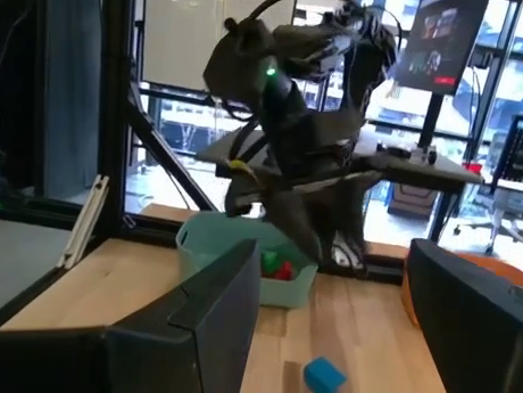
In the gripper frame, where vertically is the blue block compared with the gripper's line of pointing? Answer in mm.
Go 266 mm down.
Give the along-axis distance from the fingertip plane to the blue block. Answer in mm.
It's 199 mm.
